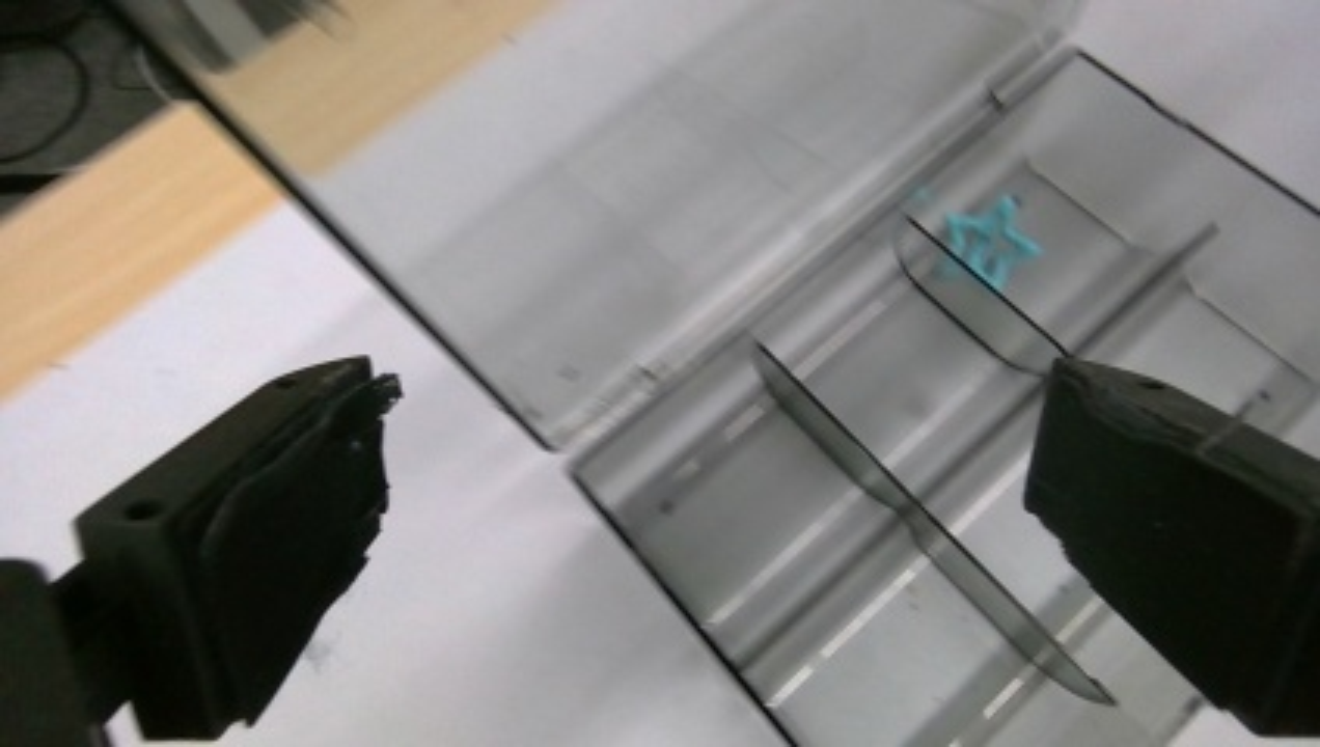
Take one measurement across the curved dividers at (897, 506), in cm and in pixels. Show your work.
Actual size: about 12.5 cm
Edge pixels: (753, 362), (1092, 701)
Size in the image = sqrt((1092 - 753)^2 + (701 - 362)^2) = 479 px
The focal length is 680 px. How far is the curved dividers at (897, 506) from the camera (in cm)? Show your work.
Depth = focal length * actual size / size in the image = 680 * 12.5 / 479 = 17.7 cm
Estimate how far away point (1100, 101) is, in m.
0.189
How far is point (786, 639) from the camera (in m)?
0.183
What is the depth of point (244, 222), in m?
0.269
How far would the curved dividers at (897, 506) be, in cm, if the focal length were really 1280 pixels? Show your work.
Depth = focal length * actual size / size in the image = 1280 * 12.5 / 479 = 33.4 cm
